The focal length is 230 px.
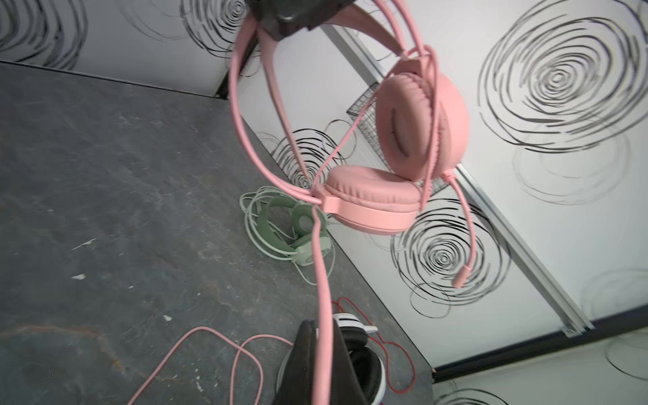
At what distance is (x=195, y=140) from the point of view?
1.881 ft

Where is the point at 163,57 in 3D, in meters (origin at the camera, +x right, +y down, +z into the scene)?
(-0.408, -0.359, 0.606)

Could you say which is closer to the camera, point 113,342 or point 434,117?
point 434,117

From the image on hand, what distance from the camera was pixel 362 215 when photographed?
0.706 feet

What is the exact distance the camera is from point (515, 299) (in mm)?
646

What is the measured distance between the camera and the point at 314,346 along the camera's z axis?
79mm

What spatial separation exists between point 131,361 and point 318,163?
64.5cm

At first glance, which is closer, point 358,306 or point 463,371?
point 358,306

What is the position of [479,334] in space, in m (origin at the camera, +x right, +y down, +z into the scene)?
(0.509, 0.393, 0.705)

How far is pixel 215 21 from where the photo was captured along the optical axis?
2.064ft

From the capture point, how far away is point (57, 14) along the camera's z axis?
417 millimetres

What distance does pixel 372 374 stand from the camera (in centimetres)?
41.5

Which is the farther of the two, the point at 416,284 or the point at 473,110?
the point at 416,284

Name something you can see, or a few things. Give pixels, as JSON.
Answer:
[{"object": "mint-green headphones", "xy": [301, 228]}, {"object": "pink cable", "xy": [322, 273]}]

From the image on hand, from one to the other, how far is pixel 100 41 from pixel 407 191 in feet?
2.27

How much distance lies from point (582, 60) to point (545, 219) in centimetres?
33.7

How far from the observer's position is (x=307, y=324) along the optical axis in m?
0.09

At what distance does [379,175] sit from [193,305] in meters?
0.34
